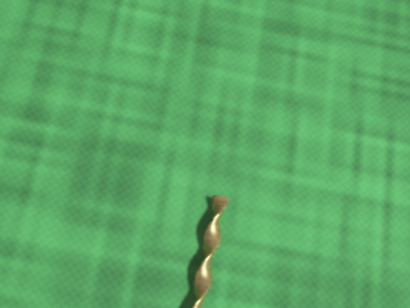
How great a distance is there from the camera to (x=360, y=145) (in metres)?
0.227

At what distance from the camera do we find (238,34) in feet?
0.776

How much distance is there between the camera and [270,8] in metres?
0.243

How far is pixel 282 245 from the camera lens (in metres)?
0.209
